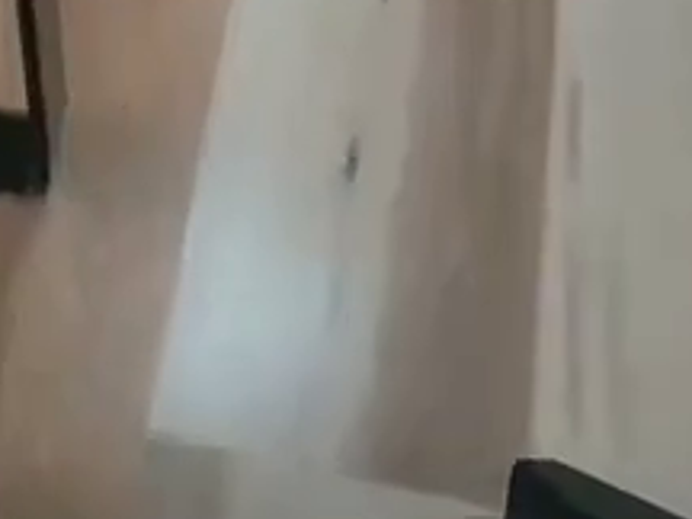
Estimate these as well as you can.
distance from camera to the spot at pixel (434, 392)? 4.8 inches
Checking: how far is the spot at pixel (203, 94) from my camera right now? 5.2 inches
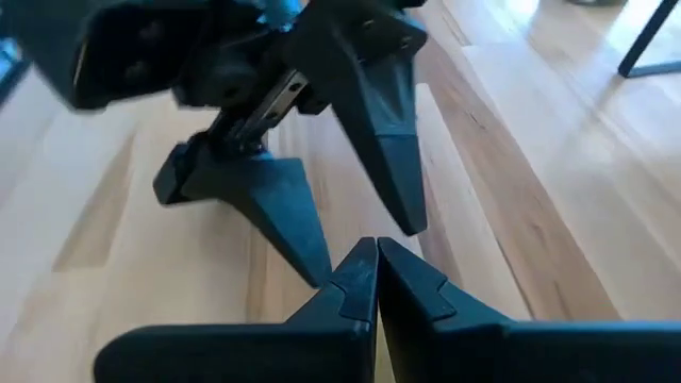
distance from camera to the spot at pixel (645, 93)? 10.6 inches
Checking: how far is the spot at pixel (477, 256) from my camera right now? 7.6 inches
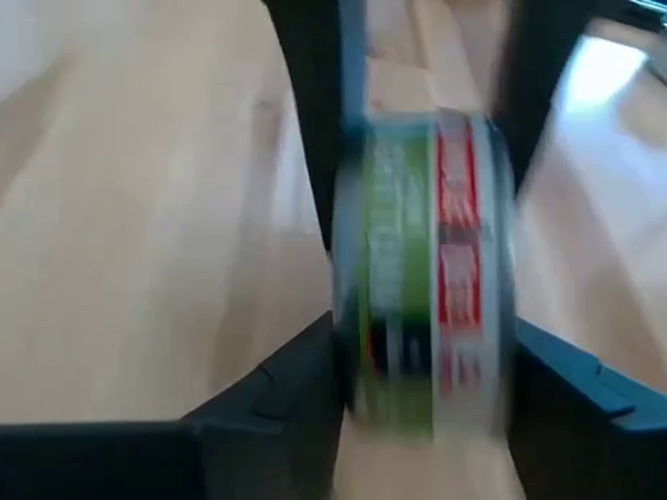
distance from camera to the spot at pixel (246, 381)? 2.8 inches
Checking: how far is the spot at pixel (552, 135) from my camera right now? 10.5 inches
